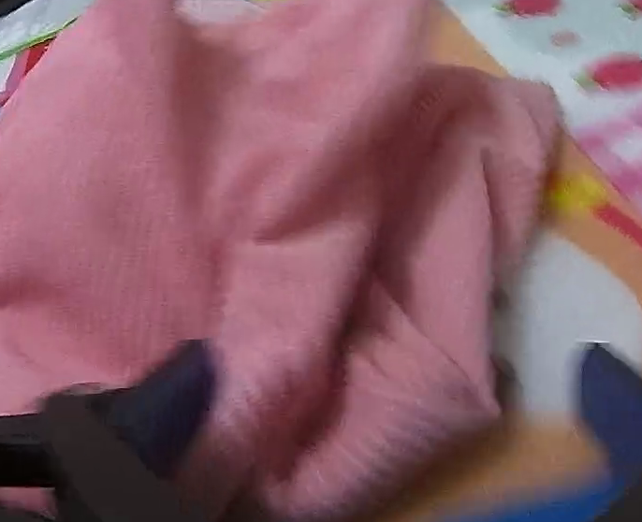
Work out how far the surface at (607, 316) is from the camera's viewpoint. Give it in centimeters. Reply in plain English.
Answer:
Relative to the camera, the surface at (607, 316) sits at a depth of 16.1 cm.
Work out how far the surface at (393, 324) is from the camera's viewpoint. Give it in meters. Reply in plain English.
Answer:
The surface at (393, 324) has a depth from the camera of 0.148 m.
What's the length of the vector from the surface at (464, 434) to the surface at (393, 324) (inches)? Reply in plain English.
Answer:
Measured point to point, the surface at (464, 434) and the surface at (393, 324) are 1.1 in apart.
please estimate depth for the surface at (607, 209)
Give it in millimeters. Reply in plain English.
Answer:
The surface at (607, 209) is at a depth of 191 mm.
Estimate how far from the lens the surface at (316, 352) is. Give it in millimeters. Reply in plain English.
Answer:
The distance between the lens and the surface at (316, 352) is 136 mm.
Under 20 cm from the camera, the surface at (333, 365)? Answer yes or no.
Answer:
yes
